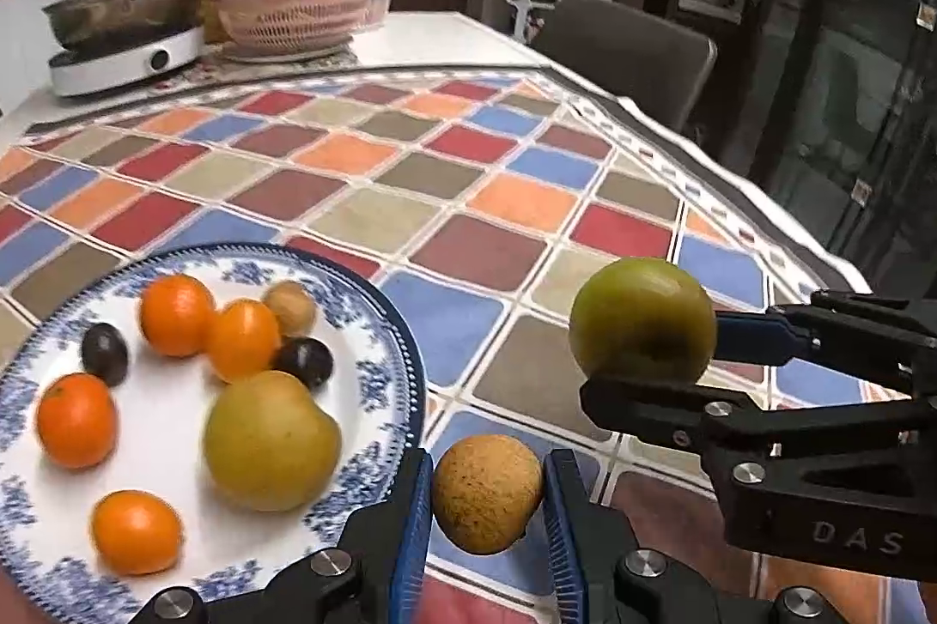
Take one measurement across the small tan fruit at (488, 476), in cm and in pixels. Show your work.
True size ≈ 2.7 cm
Edge pixels: (488, 433), (488, 555)
Size in the image = 555 - 433 = 122 px
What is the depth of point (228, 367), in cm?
20.7
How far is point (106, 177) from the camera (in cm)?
35.6
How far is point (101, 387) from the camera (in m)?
0.177
